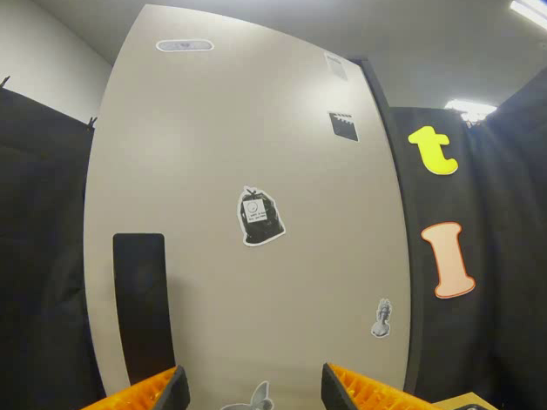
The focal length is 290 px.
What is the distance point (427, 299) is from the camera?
2.523ft

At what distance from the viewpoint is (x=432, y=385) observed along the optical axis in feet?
2.070

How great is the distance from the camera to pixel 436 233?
2.828 feet

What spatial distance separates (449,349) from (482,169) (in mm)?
816

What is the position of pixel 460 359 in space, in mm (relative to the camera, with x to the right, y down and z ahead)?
(663, 551, 647)

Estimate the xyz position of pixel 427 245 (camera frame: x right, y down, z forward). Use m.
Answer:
(0.536, 0.136, 0.850)

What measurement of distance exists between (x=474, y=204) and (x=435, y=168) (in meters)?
0.223

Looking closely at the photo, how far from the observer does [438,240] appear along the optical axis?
2.787 feet

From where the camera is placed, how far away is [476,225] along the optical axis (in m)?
0.843

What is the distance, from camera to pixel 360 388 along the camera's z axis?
3.93 inches

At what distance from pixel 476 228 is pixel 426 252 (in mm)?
260

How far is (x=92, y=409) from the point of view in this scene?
0.062m

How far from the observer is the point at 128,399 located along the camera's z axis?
7.8cm

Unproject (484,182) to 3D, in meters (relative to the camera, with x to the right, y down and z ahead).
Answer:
(0.871, -0.147, 0.904)

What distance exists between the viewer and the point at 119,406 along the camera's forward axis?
70mm
